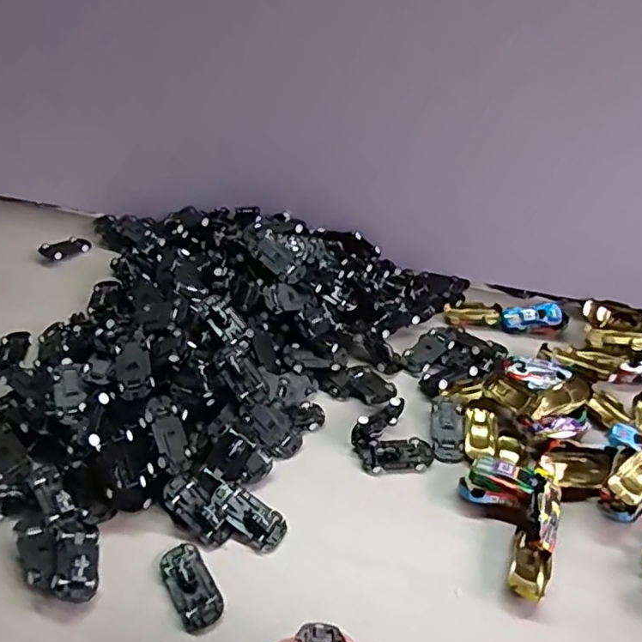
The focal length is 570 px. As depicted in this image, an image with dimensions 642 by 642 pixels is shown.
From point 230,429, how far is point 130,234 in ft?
1.183

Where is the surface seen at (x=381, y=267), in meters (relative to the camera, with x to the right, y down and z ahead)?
(0.072, -0.064, 0.686)

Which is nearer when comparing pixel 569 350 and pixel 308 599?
pixel 308 599

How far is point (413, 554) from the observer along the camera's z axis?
45.5cm

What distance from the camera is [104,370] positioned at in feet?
1.692

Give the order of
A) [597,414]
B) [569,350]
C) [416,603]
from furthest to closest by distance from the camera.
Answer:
[569,350]
[597,414]
[416,603]

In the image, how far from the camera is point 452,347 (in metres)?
0.602

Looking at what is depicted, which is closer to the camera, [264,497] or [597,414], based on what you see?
[264,497]

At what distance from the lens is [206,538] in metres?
0.453

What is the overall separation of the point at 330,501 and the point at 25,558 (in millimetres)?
241

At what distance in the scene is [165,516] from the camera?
1.558 feet

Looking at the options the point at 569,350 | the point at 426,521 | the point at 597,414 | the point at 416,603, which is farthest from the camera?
the point at 569,350

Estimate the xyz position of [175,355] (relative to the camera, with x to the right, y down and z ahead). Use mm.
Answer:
(-129, 31, 505)

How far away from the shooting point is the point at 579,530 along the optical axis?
1.552 ft

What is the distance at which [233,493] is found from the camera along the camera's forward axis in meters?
0.472

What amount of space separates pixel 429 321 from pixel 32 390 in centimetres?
41.2

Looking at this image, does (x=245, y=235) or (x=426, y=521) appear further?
(x=245, y=235)

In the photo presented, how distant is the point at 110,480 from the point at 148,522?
0.158ft

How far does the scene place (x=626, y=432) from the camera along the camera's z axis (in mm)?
505

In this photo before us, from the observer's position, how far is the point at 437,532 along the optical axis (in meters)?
0.467

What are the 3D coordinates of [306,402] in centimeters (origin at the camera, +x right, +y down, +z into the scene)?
(-1.4, 7.9, 55.5)

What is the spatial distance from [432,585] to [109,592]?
24.2cm

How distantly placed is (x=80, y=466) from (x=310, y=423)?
20.3 cm
